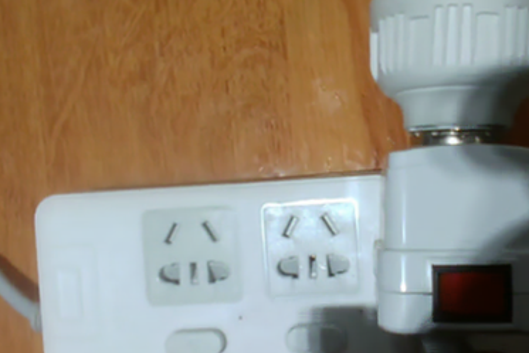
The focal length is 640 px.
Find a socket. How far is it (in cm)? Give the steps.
Pixel: (189, 234)
Endpoints: (189, 209), (194, 303)
Apparent size = sqrt((194 - 189)**2 + (303 - 209)**2) = 94 px
Physical size ~ 3.3 cm
Distance = focal length * physical size / apparent size = 640 * 3.3 / 94 = 22.5 cm
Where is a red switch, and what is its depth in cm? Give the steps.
Pixel: (472, 288)
Endpoints: (434, 294), (511, 294)
Apparent size = 511 - 434 = 77 px
Physical size ~ 1.8 cm
Distance = focal length * physical size / apparent size = 640 * 1.8 / 77 = 15.0 cm
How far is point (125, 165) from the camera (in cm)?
25.8
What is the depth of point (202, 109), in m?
0.255
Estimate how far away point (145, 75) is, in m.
0.257
